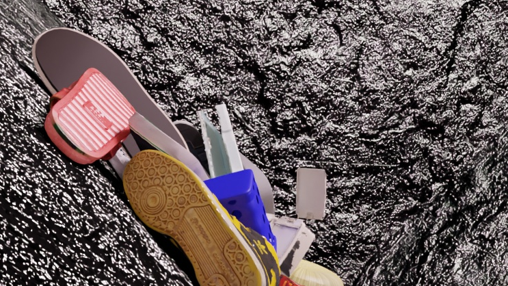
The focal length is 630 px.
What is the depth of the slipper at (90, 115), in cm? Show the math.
Edge pixels: (54, 94), (114, 154)
Real size across the line of sight: about 10.8 cm
Apparent size = sqrt((114 - 54)^2 + (154 - 94)^2) = 85 px
Distance = focal length * real size / apparent size = 630 * 10.8 / 85 = 80.0 cm
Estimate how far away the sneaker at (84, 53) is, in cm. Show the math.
Edge pixels: (36, 37), (185, 146)
Real size across the line of sight: about 29.2 cm
Apparent size = sqrt((185 - 36)^2 + (146 - 37)^2) = 185 px
Distance = focal length * real size / apparent size = 630 * 29.2 / 185 = 99.4 cm
